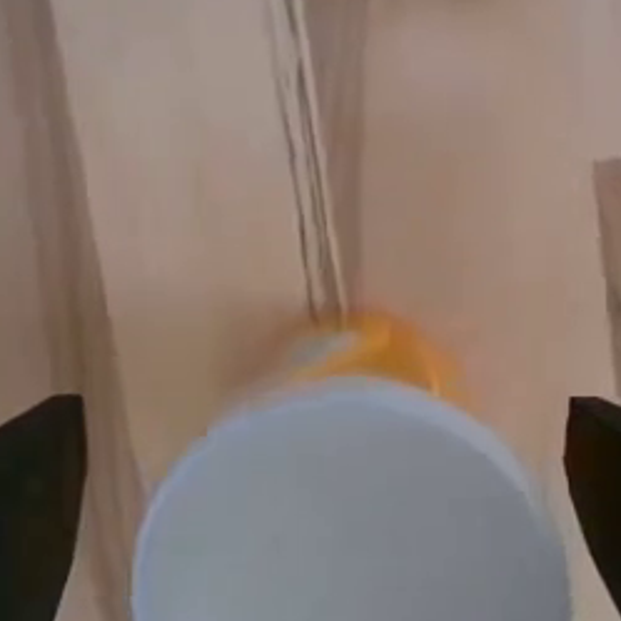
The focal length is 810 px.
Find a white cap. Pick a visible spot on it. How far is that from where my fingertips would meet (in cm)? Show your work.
Where the fingertips would meet: pixel (337, 426), depth ≈ 10.9 cm
White cap: pixel (350, 562), depth ≈ 7.5 cm
Ahead = object depth − fingertip depth = 7.5 − 10.9 = -3.4 cm
Right of the fingertips ≈ -0.2 cm
Down from the fingertips ≈ 0.7 cm
Total distance = √(ahead² + right² + down²) = √((-3.4)² + (-0.2)² + 0.7²) = 3.5 cm
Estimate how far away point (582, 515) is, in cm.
10.1
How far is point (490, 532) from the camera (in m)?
0.073
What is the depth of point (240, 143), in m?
0.141
